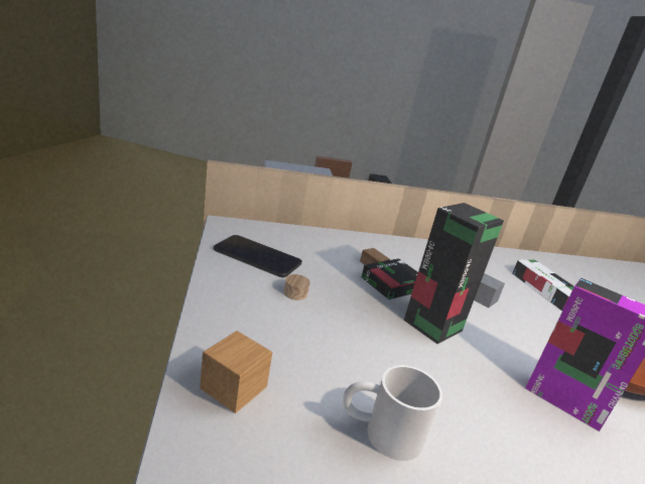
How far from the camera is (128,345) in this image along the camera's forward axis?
1879mm

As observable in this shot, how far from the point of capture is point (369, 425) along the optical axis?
0.519 meters

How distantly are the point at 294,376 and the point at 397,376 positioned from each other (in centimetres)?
13.7

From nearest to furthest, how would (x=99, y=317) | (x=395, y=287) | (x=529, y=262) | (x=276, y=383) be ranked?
1. (x=276, y=383)
2. (x=395, y=287)
3. (x=529, y=262)
4. (x=99, y=317)

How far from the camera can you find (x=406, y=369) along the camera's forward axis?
521 millimetres

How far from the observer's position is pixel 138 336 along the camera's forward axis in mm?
1939

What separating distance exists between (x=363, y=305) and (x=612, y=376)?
35.8 cm

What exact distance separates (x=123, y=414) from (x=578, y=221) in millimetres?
1543

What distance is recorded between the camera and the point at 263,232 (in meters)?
0.947

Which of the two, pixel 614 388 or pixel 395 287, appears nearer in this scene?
pixel 614 388

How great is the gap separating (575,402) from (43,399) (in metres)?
1.654

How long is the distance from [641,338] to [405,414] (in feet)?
0.992

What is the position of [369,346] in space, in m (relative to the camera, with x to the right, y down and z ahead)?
(0.069, 0.153, 0.666)

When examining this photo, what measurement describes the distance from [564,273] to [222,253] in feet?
2.481

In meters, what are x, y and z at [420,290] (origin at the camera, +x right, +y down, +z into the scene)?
(0.152, 0.076, 0.705)

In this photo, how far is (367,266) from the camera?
0.829 m

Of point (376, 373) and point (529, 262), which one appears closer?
point (376, 373)

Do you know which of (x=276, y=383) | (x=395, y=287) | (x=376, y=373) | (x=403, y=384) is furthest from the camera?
(x=395, y=287)

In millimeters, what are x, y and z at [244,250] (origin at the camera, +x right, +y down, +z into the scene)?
(-145, 16, 845)

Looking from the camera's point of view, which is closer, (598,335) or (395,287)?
(598,335)

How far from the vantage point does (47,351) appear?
1773 mm

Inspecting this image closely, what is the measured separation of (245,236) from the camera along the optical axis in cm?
91.6

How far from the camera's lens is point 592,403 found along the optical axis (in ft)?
1.922
